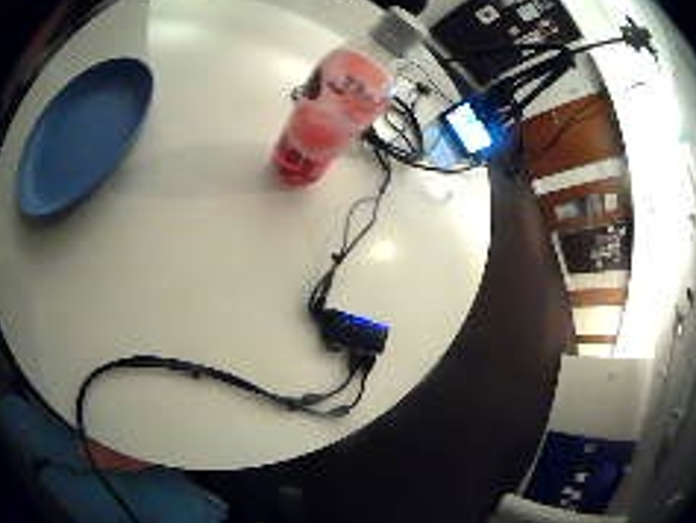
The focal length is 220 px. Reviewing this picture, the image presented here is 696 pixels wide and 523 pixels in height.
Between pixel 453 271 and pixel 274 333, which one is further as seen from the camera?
pixel 453 271

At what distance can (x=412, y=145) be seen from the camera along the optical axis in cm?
36.4

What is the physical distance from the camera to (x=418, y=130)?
37.6cm

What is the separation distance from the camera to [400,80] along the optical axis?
0.410 meters

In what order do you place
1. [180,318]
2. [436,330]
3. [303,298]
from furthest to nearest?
[436,330] > [303,298] > [180,318]

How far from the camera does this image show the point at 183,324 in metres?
0.173

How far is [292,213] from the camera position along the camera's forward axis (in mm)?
250

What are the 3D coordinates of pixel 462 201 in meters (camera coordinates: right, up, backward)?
(0.246, 0.133, -0.438)

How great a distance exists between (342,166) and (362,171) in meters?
0.034

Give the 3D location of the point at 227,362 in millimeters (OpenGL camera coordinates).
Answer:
(-118, -97, -187)

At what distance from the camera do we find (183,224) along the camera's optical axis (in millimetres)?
188

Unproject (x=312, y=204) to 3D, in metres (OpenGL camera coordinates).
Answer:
(-0.043, 0.070, -0.265)

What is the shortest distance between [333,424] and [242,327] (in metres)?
0.156

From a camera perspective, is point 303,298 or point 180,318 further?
point 303,298

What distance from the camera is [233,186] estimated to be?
219 millimetres

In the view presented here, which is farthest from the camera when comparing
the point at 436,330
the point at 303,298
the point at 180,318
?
the point at 436,330

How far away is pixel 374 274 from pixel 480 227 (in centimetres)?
32.3

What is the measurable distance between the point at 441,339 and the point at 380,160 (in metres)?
0.306

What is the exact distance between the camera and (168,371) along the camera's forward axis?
156 millimetres

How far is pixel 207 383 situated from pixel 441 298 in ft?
1.151

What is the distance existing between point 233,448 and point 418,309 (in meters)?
0.302

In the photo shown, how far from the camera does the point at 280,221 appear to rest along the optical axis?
0.242 m
